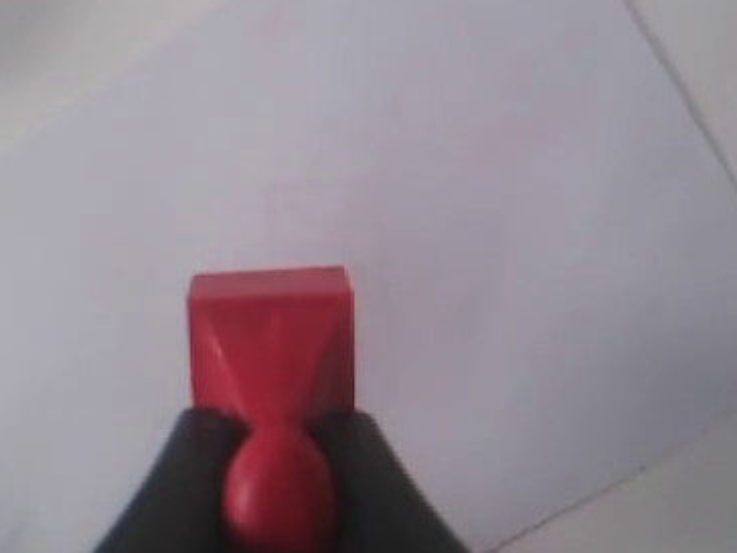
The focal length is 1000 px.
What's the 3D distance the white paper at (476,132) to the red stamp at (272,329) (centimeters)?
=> ~7.2 centimetres
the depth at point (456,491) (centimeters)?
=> 17.9 centimetres or so.
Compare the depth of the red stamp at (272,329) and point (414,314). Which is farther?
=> The farther one is point (414,314).
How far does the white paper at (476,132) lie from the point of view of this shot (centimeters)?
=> The white paper at (476,132) sits about 17.1 centimetres away.
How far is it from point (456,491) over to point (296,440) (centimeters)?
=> Best guess: 8.3 centimetres.
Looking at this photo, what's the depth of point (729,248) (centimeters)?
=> 17.6 centimetres from the camera.
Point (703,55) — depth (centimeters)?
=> The depth is 17.1 centimetres.
